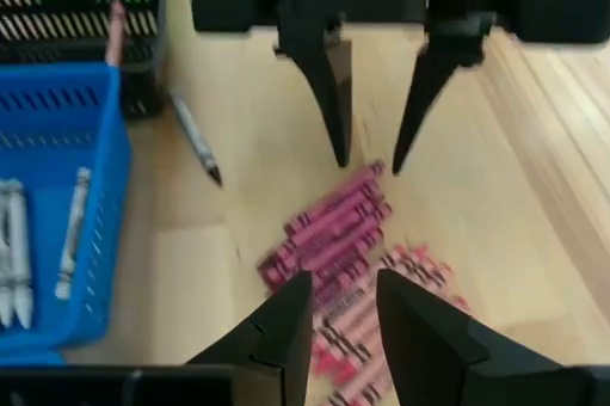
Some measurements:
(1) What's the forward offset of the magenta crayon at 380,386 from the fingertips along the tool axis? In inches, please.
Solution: 2.0 inches
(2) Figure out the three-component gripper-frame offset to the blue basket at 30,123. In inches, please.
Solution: Left 7.1 inches, up 1.1 inches, forward 5.6 inches
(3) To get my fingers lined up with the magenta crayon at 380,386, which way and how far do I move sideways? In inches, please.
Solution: Right 0.9 inches
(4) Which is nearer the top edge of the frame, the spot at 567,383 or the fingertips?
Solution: The fingertips
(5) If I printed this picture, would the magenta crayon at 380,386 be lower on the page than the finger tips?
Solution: Yes
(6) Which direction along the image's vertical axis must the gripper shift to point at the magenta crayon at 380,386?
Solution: Down
